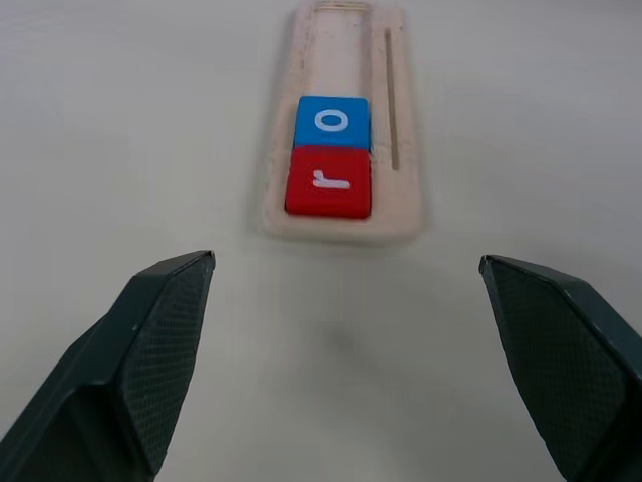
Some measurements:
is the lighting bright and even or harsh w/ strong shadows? fairly even, soft shadows
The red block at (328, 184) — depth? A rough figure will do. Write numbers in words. sixteen centimetres
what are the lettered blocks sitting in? a pale wooden tray
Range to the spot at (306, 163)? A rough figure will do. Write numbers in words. seventeen centimetres
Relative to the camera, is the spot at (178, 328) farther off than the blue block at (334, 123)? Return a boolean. false
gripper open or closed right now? open
